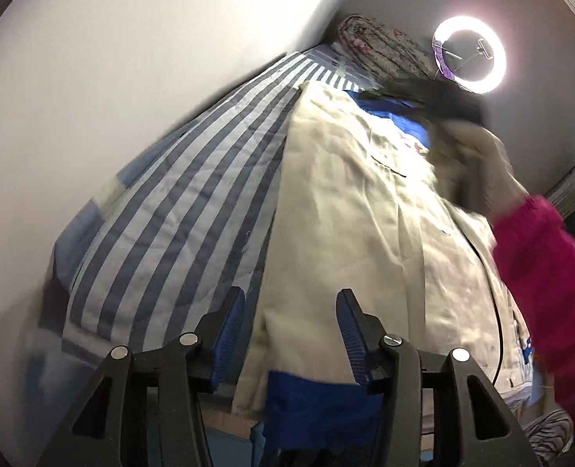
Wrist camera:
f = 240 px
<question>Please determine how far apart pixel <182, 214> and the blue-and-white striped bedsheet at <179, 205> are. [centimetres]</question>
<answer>As the crow flies, pixel <182, 214> to the blue-and-white striped bedsheet at <179, 205> is 1.0 cm.</answer>
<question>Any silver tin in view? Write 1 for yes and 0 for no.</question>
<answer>0</answer>
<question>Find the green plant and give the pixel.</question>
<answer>I can't spot any green plant.</answer>
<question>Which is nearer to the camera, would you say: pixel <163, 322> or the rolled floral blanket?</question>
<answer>Of pixel <163, 322> and the rolled floral blanket, the one in front from the camera's view is pixel <163, 322>.</answer>
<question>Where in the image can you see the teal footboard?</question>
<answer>I don't see a teal footboard.</answer>
